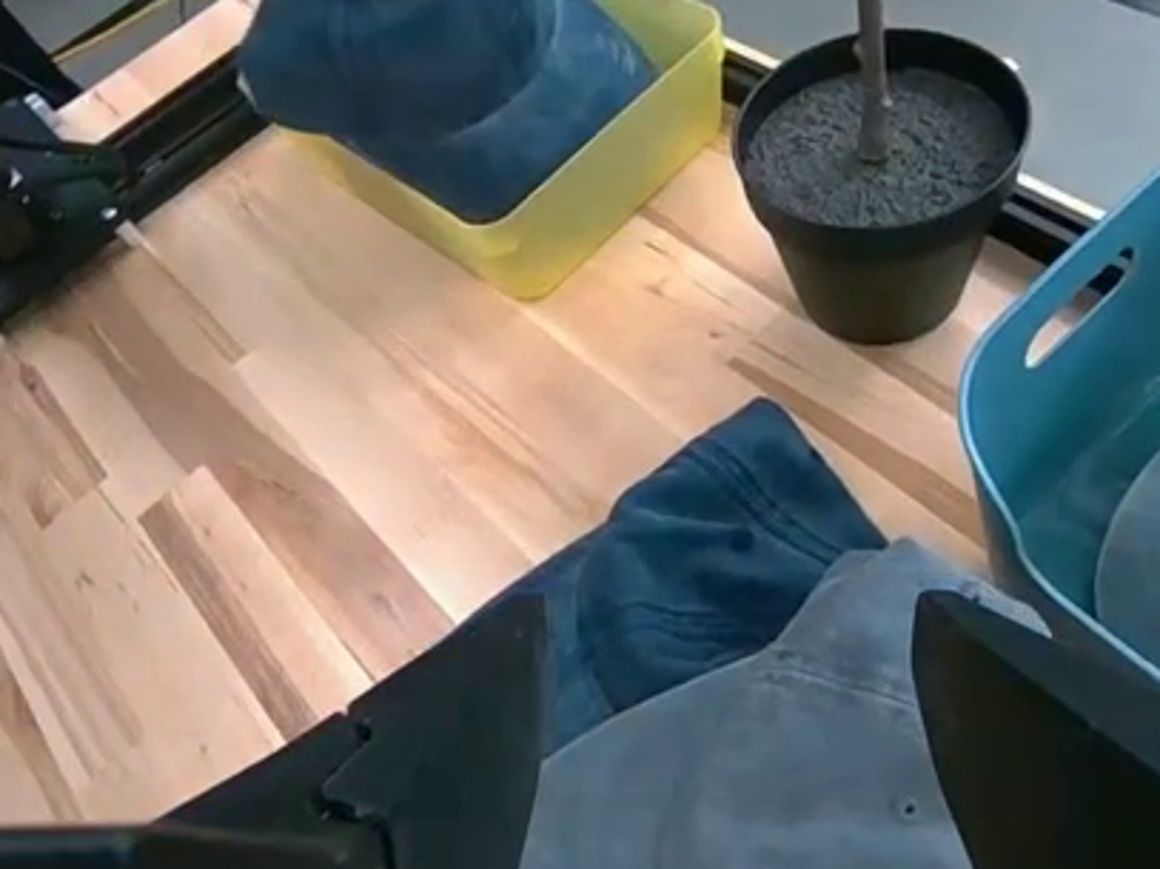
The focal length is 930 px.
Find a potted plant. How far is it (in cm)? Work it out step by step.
Position in the image: (884, 121)
Edge pixels: (793, 281), (969, 43)
Apparent size = √((969 − 793)² + (281 − 43)²) = 296 px
Actual size ≈ 12.5 cm
Distance = focal length × actual size / apparent size = 930 × 12.5 / 296 = 39.3 cm
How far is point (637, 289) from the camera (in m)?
0.49
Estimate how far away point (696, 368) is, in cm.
46.0
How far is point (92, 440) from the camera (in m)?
0.53
